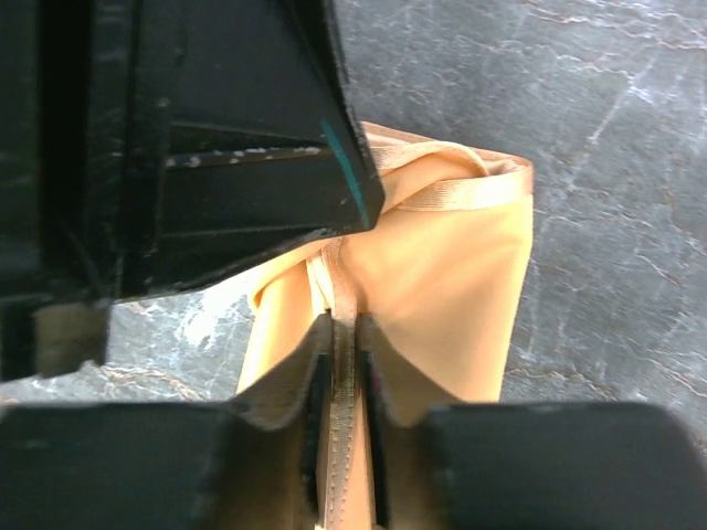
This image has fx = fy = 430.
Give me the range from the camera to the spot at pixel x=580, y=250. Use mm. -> The camera is 148 mm from the spot at pixel x=580, y=250.
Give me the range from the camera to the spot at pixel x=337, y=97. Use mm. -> The camera is 93 mm from the spot at pixel x=337, y=97.
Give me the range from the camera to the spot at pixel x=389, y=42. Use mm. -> The camera is 151 mm from the spot at pixel x=389, y=42.
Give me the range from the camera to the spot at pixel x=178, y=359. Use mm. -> The camera is 169 mm from the spot at pixel x=178, y=359.
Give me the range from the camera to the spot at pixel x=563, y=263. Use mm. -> The camera is 149 mm from the spot at pixel x=563, y=263.
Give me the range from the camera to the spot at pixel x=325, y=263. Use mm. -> The camera is 140 mm from the spot at pixel x=325, y=263.
